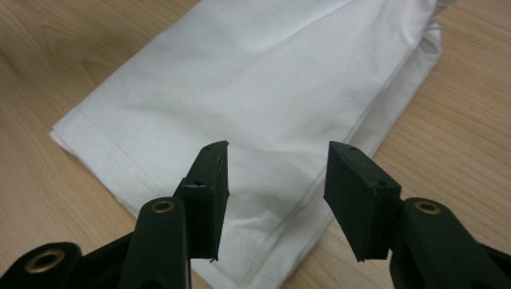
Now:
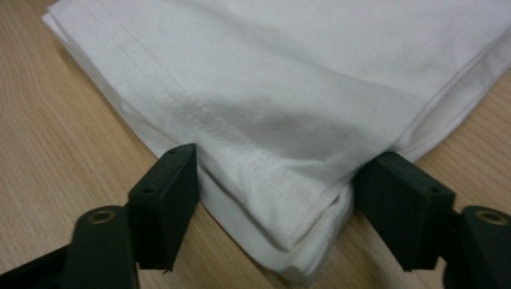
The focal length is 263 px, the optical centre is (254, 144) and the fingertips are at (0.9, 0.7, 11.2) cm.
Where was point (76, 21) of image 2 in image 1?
[75, 137]
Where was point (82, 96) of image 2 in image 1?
[86, 186]
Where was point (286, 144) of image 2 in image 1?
[232, 210]
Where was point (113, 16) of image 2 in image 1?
[101, 129]
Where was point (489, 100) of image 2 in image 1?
[389, 139]
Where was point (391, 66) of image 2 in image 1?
[301, 134]
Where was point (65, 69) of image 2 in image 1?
[70, 164]
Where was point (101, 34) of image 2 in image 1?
[94, 146]
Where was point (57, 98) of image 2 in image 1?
[68, 190]
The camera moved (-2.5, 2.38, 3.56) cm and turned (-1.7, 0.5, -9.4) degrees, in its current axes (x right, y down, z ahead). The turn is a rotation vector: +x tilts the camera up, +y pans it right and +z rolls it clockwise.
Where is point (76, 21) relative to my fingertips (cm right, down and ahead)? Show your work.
In image 1: (75, 137)
Lens distortion: small
With the camera's turn undone = (75, 137) rotated by (1.7, -0.5, 9.4) degrees = (75, 100)
Shift in y = 100 - 21 = 79 px
Pixels from centre = 100 - 144 = -44 px
Depth = (focal length * move down - pixels from centre * move ahead) / shift = (263 * 2.38 - (-44) * 3.56) / 79 = (625.94 - (-156.64)) / 79 = 782.58 / 79 = 9.9 cm
Right of the camera = (x - centre x) * depth / focal length = (76 - 254) * 9.9 / 263 = -6.7 cm
Down from the camera = (y - centre y) * depth / focal length = (21 - 144) * 9.9 / 263 = -4.6 cm
Offset = (right, down, depth) - fingertips = (-6.7, -4.6, 9.9) - (0.9, 0.7, 11.2) = (-7.6, -5.3, -1.3) cm
Between the fingers? no
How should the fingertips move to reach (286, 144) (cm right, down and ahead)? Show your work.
In image 1: (232, 210)
Lens distortion: small
With the camera's turn undone = (232, 210) rotated by (1.7, -0.5, 9.4) degrees = (220, 197)
Shift in x = 220 - 286 = -66 px
Pixels from centre = 220 - 254 = -34 px
Depth = (focal length * move right - pixels from centre * move ahead) / shift = (263 * (-2.5) - (-34) * 3.56) / (-66) = (-657.5 - (-121.04)) / (-66) = -536.46 / (-66) = 8.1 cm
Right of the camera = (x - centre x) * depth / focal length = (286 - 254) * 8.1 / 263 = 1.0 cm
Down from the camera = (y - centre y) * depth / focal length = (144 - 144) * 8.1 / 263 = 0.0 cm
Offset = (right, down, depth) - fingertips = (1.0, 0.0, 8.1) - (0.9, 0.7, 11.2) = (0.1, -0.7, -3.1) cm
Between the fingers? maybe
